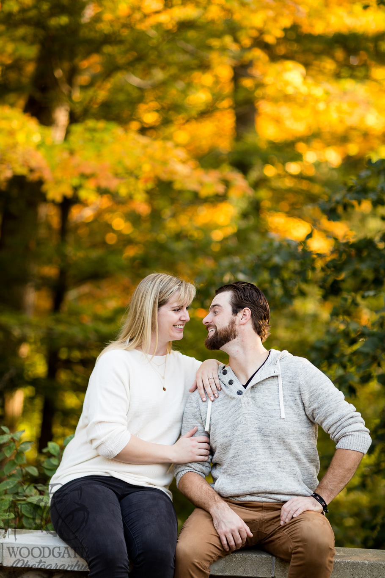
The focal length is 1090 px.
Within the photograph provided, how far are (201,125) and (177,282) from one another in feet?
39.5

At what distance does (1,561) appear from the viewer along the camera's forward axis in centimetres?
479

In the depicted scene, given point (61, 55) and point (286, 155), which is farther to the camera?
point (286, 155)

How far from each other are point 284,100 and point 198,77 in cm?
127

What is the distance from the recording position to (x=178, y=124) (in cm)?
1463

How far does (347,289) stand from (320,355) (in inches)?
24.4

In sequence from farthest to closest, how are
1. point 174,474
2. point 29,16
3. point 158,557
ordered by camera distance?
point 29,16
point 174,474
point 158,557

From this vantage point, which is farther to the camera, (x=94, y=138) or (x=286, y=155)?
(x=286, y=155)

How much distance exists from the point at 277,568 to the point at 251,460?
481 millimetres

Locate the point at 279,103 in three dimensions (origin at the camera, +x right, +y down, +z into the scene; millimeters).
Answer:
(1266, -2691, 15937)

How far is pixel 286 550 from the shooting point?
4605 mm

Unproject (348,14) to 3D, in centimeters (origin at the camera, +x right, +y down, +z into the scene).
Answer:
(180, -317, 1265)

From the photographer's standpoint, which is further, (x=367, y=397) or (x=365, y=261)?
(x=367, y=397)

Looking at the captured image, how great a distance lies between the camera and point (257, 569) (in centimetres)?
476

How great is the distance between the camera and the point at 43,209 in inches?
566

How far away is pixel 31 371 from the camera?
12.9 meters

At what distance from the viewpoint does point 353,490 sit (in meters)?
7.82

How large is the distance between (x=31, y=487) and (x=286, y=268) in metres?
2.40

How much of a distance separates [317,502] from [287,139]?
12.3m

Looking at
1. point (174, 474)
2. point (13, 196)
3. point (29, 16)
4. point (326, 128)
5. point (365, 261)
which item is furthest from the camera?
point (326, 128)

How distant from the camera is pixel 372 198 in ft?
22.6

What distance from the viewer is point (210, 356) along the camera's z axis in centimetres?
1168

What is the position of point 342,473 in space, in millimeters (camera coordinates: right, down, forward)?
(646, 792, 4703)
